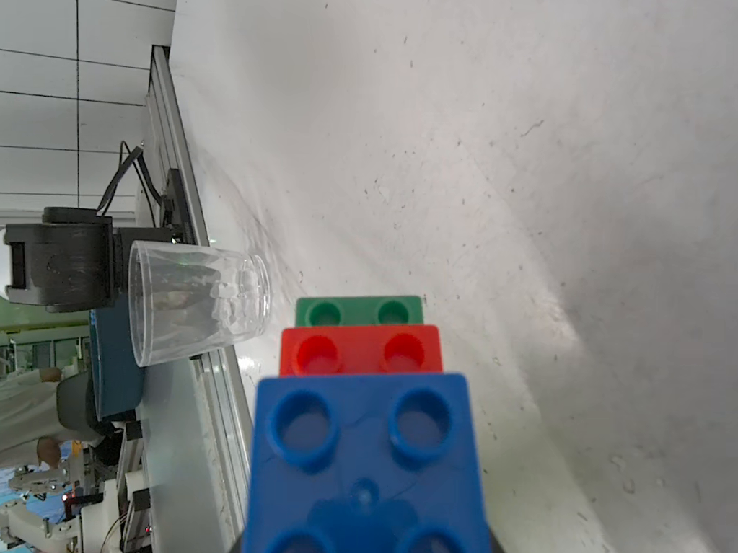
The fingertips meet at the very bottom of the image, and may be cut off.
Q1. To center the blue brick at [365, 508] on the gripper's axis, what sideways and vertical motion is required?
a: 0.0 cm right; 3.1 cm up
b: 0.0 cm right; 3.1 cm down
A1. a

